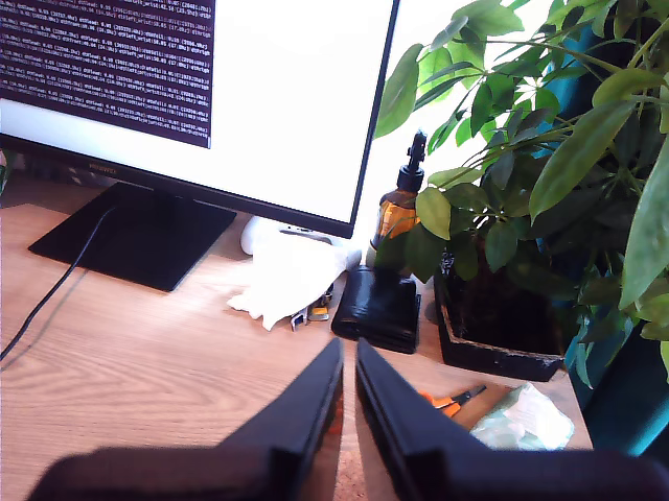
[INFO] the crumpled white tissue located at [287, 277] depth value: 0.535 meters
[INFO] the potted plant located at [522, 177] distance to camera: 0.395 meters
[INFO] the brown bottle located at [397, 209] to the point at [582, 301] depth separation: 0.125 meters
